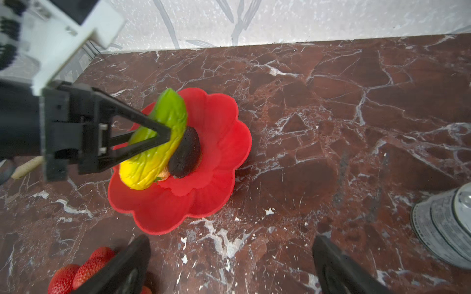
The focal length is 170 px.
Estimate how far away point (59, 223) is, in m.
0.323
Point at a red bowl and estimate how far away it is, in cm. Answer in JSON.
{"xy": [217, 122], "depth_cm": 33.1}
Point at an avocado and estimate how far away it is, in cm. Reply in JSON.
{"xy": [185, 153], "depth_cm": 28.2}
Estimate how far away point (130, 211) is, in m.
0.244
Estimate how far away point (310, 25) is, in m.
0.407
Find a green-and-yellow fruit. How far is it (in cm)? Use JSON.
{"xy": [173, 112], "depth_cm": 20.0}
